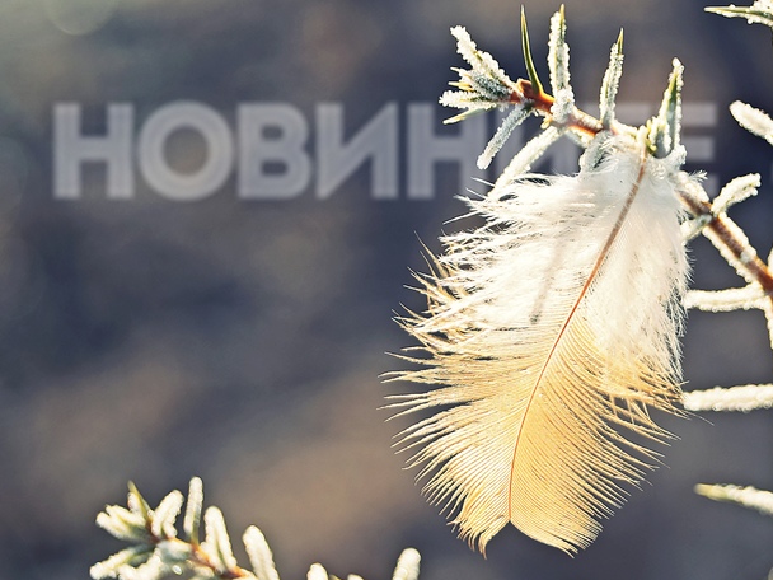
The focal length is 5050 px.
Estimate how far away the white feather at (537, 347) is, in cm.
56.5
